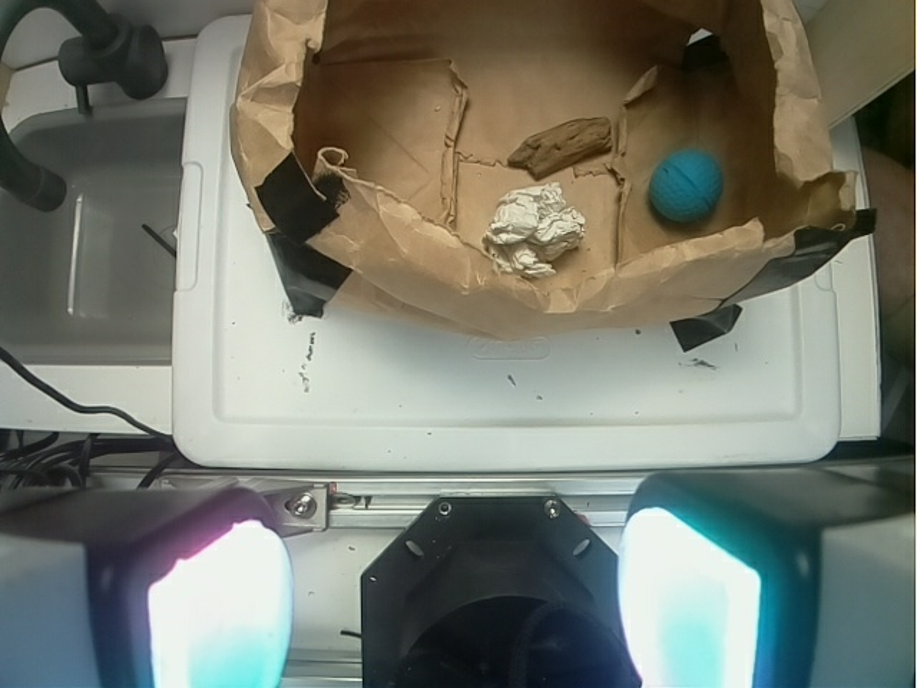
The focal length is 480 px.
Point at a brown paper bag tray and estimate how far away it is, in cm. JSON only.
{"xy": [431, 271], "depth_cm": 16.4}
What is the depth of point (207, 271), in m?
0.291
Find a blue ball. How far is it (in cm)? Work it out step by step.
Location: (684, 187)
Edges: (677, 223), (694, 149)
Size in pixels = sqrt((694 - 677)^2 + (223 - 149)^2) = 76 px
Real size ≈ 4.2 cm
Depth = focal length * real size / size in pixels = 480 * 4.2 / 76 = 26.5 cm
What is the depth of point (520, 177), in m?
0.291
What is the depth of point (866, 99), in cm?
24.5
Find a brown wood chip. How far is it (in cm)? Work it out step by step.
Location: (563, 142)
Edges: (511, 167), (612, 127)
Size in pixels = sqrt((612 - 511)^2 + (167 - 127)^2) = 109 px
Real size ≈ 6.5 cm
Depth = focal length * real size / size in pixels = 480 * 6.5 / 109 = 28.6 cm
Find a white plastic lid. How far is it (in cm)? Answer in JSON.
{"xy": [502, 394], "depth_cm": 28.3}
